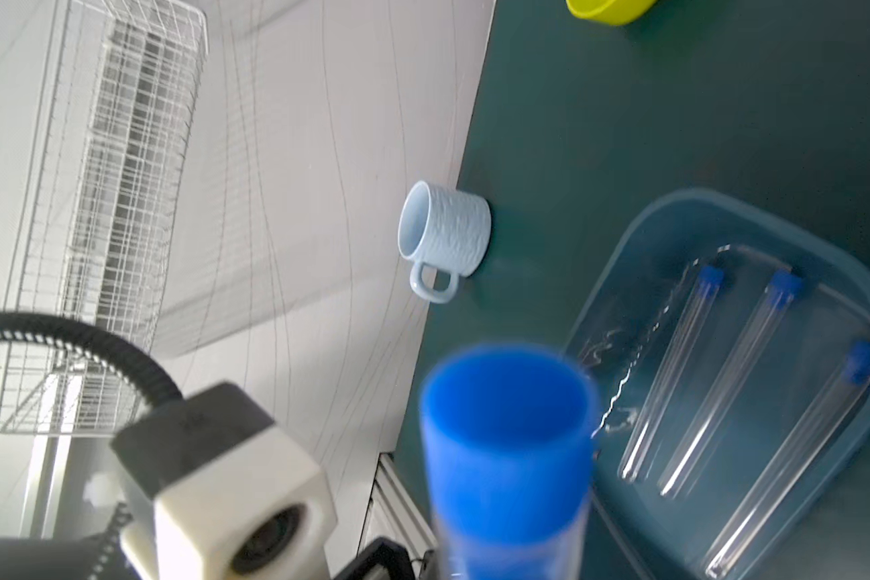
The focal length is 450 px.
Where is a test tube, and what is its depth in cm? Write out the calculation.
Pixel: (688, 461)
Edges: (669, 496), (790, 272)
Apparent size = √((790 − 669)² + (496 − 272)²) = 255 px
Actual size ≈ 15.6 cm
Distance = focal length × actual size ÷ apparent size = 450 × 15.6 ÷ 255 = 27.5 cm
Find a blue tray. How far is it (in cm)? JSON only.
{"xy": [648, 542], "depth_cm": 31.7}
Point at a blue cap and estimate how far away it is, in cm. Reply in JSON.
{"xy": [862, 358], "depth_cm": 23.6}
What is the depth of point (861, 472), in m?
0.232
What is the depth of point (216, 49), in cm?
52.6
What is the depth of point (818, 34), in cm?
28.8
